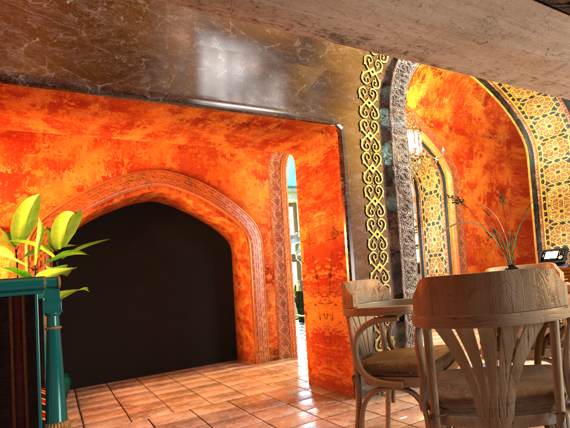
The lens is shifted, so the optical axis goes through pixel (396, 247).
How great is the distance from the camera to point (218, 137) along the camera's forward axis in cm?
478

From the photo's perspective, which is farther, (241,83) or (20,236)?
(20,236)

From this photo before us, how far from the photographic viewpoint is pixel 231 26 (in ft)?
13.7

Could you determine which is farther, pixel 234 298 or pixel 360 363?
pixel 234 298

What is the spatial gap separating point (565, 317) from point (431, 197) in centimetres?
857

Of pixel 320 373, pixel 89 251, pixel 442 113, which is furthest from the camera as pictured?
pixel 442 113

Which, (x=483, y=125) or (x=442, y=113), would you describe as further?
(x=483, y=125)

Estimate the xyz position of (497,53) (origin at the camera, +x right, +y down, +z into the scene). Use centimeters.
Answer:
(58, -117, 287)

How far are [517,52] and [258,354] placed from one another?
5918 millimetres

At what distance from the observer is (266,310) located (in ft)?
24.2

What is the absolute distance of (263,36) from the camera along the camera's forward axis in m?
4.34

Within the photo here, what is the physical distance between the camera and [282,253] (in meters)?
7.62

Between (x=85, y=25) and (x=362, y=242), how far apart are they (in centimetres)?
285

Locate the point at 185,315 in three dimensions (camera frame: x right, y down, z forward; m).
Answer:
(-3.35, 1.06, 7.46)

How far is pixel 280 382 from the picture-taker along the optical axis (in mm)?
5776

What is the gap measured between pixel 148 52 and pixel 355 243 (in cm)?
239

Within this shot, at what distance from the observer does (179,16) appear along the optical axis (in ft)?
12.9

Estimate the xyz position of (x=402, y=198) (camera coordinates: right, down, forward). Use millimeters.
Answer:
(21, -526, 5007)

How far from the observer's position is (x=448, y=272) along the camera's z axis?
9987 mm

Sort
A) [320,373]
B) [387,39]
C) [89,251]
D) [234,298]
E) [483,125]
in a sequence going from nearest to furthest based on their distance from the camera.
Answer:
1. [387,39]
2. [320,373]
3. [89,251]
4. [234,298]
5. [483,125]

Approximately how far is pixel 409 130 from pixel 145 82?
4.90 m

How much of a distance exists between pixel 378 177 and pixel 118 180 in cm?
379

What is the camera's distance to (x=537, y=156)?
8.08m
